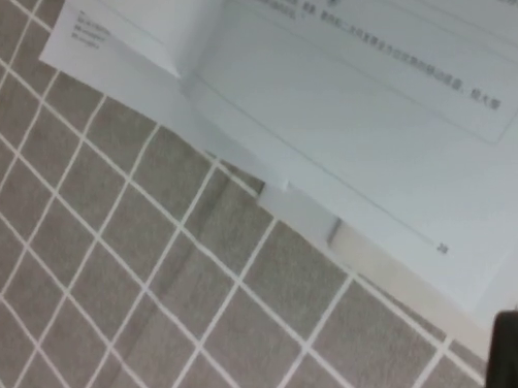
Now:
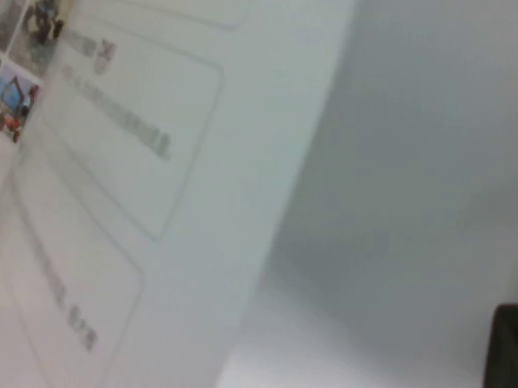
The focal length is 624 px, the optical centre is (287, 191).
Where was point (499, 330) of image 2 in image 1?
on the gripper
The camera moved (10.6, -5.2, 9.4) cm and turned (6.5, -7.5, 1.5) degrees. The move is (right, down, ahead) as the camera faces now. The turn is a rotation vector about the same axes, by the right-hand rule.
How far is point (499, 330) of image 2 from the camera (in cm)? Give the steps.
Same point in image 1: it moves with the camera, so can't triangulate
Depth ≈ 11.2 cm
